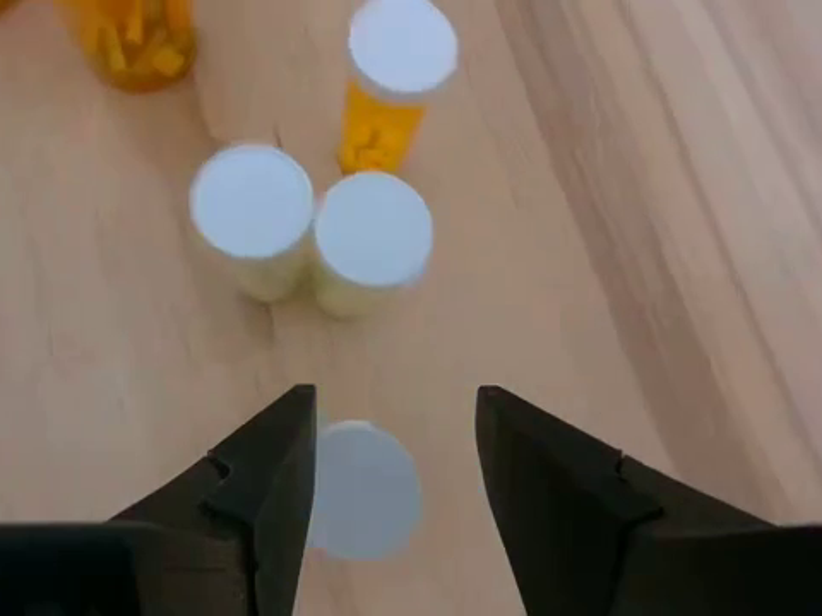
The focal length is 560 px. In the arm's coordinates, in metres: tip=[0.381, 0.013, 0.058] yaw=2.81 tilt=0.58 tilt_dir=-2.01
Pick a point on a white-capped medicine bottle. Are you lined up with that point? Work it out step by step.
White-capped medicine bottle: pixel (363, 490)
Spot straight below the gripper: (370, 415)
Error right in the picture ~ -0.008 m
Error up in the picture ~ -0.017 m
Picture right, in the arm's axes = (cos(yaw), sin(yaw)) = (cos(2.81), sin(2.81)) = (-0.946, 0.326)
Picture up, in the arm's axes = (-sin(yaw), cos(yaw)) = (-0.326, -0.946)
Move = error right * picture right + error up * picture up = -0.008 * (-0.946, 0.326) + (-0.017) * (-0.326, -0.946) = (0.013, 0.013) m
Target = tip + move = (0.381, 0.013) + (0.013, 0.013) = (0.394, 0.026) m
Distance to move = sqrt(0.013**2 + 0.013**2) = 0.018 m
Lined up (within 0.02 m)? 0.018 < 0.02, so yes
